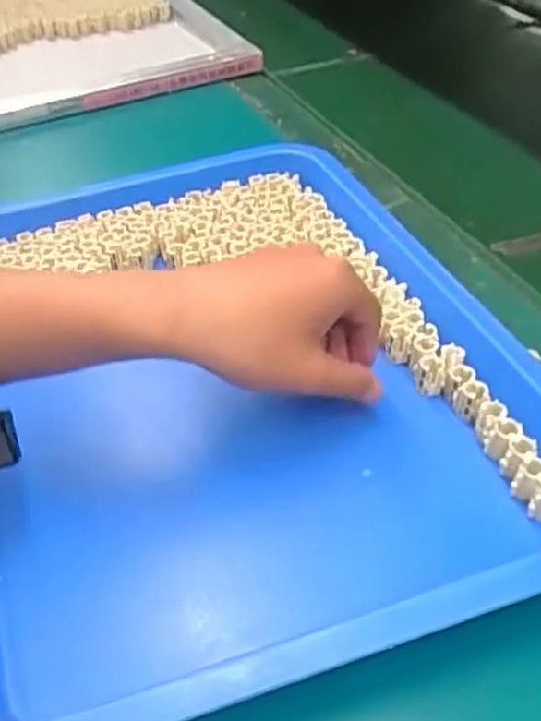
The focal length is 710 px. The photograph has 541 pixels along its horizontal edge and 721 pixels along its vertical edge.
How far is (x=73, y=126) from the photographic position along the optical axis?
803mm

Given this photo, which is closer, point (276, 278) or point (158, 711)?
point (158, 711)

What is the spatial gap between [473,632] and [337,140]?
0.528 meters

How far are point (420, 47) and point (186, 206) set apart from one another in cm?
97.9

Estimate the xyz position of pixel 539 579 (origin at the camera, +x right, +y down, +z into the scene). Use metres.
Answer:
(0.114, 0.094, 0.311)

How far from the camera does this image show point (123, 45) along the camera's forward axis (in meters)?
1.025

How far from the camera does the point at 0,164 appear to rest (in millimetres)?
779

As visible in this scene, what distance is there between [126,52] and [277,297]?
83.4cm

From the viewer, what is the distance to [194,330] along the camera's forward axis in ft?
1.105

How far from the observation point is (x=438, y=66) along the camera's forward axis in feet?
4.490

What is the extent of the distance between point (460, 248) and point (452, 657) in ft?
1.107

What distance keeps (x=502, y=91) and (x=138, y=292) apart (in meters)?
1.219

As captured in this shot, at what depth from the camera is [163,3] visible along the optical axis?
1.009 metres

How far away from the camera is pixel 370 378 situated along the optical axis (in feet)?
1.299

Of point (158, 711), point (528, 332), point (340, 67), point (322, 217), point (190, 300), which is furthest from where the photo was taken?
point (340, 67)

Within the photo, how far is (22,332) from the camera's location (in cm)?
33.1

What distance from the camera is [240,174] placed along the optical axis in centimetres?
60.9

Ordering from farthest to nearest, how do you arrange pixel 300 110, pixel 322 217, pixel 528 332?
1. pixel 300 110
2. pixel 322 217
3. pixel 528 332

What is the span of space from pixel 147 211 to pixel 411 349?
25.2 centimetres

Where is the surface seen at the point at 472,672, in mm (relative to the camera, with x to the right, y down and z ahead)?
(93, 145, 332)

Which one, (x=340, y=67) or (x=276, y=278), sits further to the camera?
(x=340, y=67)

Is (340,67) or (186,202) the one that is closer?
(186,202)

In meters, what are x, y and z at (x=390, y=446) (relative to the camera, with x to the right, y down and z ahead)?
(0.070, 0.051, 0.426)
